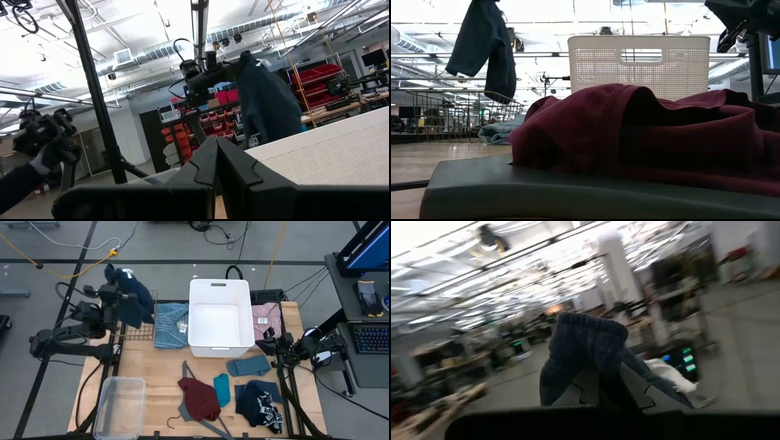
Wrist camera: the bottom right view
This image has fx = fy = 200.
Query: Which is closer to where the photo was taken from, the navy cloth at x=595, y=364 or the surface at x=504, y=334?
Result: The navy cloth at x=595, y=364
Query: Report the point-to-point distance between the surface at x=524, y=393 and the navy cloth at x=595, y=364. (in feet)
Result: 13.1 feet
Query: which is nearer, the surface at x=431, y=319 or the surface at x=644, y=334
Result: The surface at x=644, y=334
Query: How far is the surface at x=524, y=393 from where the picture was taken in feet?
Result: 12.2 feet
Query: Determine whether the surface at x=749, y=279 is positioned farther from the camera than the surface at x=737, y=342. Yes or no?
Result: Yes
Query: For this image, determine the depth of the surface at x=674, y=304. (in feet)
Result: 9.2 feet
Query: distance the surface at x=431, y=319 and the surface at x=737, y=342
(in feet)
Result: 22.5 feet
